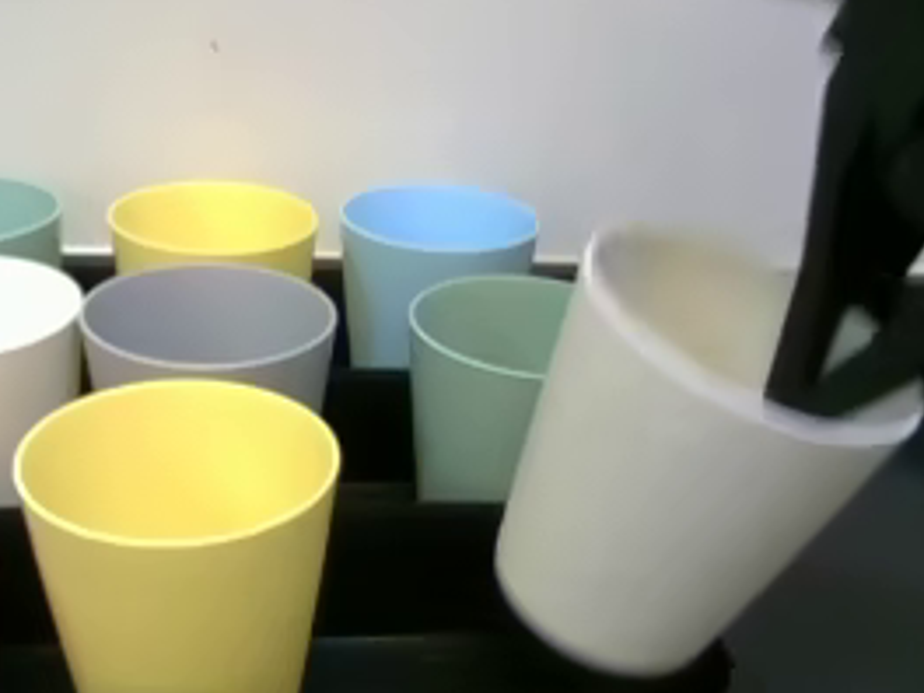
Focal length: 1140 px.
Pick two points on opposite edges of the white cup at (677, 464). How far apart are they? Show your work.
Real size ≈ 6.7 cm
Endpoints: (555, 353), (785, 563)
Apparent size = √((785 - 555)² + (563 - 353)²) = 311 px
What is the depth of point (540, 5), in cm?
43.7
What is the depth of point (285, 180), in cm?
45.9
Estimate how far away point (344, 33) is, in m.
0.43
